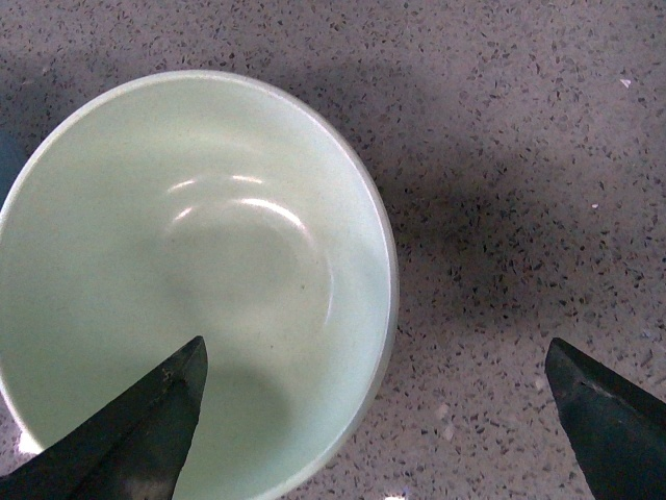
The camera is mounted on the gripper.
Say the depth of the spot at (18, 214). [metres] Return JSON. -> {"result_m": 0.137}
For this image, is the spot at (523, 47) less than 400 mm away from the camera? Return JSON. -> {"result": true}
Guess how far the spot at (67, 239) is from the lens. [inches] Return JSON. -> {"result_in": 6.0}
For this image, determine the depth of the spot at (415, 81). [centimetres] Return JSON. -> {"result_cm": 17.4}
